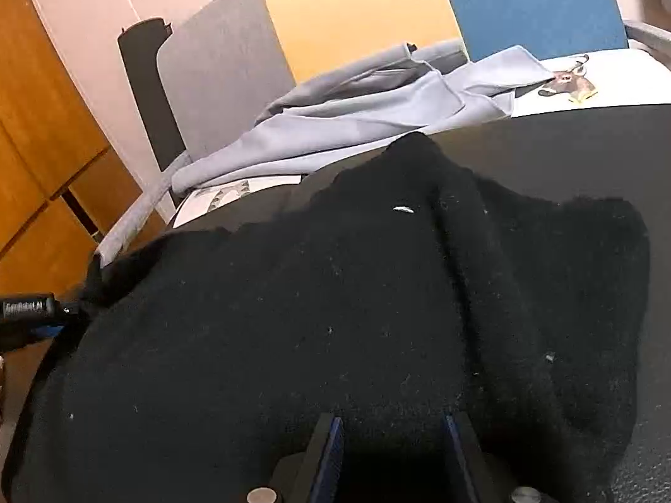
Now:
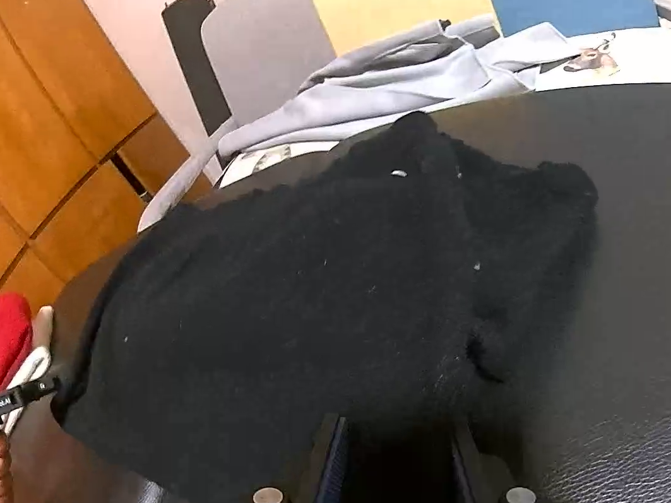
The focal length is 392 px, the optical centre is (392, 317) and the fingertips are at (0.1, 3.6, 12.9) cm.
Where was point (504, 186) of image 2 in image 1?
[545, 223]
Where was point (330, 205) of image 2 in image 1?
[324, 245]
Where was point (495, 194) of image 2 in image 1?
[535, 232]
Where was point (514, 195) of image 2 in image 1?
[559, 234]
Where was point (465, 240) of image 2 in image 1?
[511, 280]
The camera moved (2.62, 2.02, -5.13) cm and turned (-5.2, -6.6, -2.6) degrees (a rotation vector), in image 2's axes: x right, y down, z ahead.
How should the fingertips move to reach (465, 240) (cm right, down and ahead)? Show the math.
Match in image 1: (511, 280)
Lens distortion: small
With the camera's turn undone = (511, 280) rotated by (5.2, 6.6, 2.6) degrees = (567, 248)
Parallax in x = 567 - 465 = 102 px
Pixels from centre = 567 - 392 = 175 px
Depth = (focal length * move right - pixels from centre * move ahead) / parallax = (392 * 2.62 - 175 * (-5.13)) / 102 = (1027.04 - (-897.75)) / 102 = 1924.79 / 102 = 18.9 cm
Right of the camera = (x - centre x) * depth / focal length = (465 - 392) * 18.9 / 392 = 3.5 cm
Down from the camera = (y - centre y) * depth / focal length = (240 - 317) * 18.9 / 392 = -3.7 cm
Offset = (right, down, depth) - fingertips = (3.5, -3.7, 18.9) - (0.1, 3.6, 12.9) = (3.4, -7.3, 6.0) cm
Between the fingers? no
